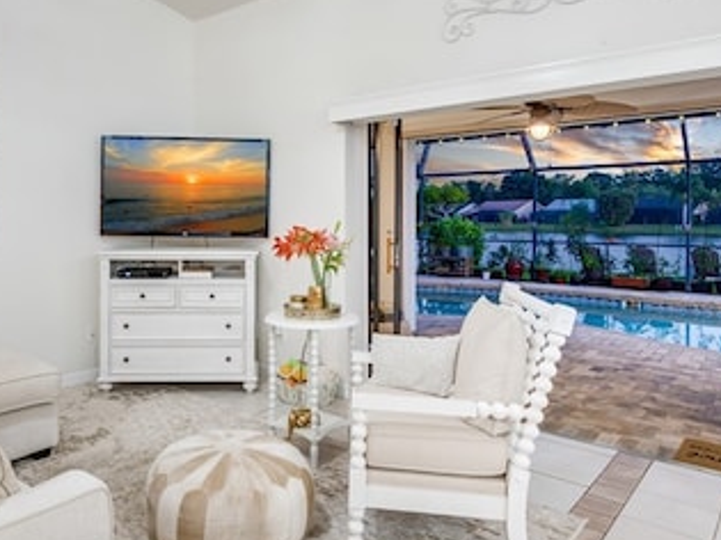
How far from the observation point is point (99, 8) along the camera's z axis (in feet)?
13.1

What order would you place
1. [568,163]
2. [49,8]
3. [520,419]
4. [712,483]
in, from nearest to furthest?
[520,419]
[712,483]
[49,8]
[568,163]

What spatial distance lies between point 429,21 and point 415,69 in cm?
30

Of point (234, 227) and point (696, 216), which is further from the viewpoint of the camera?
point (696, 216)

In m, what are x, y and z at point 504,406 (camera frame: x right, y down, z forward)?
(0.46, 0.44, 2.10)

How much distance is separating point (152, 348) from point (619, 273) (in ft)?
27.8

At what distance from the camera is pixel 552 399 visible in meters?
4.32

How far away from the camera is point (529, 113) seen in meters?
5.72

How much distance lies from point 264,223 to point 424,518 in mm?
2402

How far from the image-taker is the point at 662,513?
2.78 metres

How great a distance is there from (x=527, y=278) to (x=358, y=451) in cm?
898

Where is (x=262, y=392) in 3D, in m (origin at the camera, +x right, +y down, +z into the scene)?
(-0.73, 0.84, 4.12)

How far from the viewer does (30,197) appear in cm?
375

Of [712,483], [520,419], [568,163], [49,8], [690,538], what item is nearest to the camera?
[520,419]

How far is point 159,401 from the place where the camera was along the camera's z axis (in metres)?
3.78

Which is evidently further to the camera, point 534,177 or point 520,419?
point 534,177

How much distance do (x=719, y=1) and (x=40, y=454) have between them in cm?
392

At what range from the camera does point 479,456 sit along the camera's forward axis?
7.10 ft

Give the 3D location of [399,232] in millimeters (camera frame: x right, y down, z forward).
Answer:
(346, -425, 6213)

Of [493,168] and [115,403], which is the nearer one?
[115,403]

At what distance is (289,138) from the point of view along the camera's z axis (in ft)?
14.0

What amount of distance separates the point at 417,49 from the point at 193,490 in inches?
112

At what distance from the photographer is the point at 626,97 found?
5.11 meters
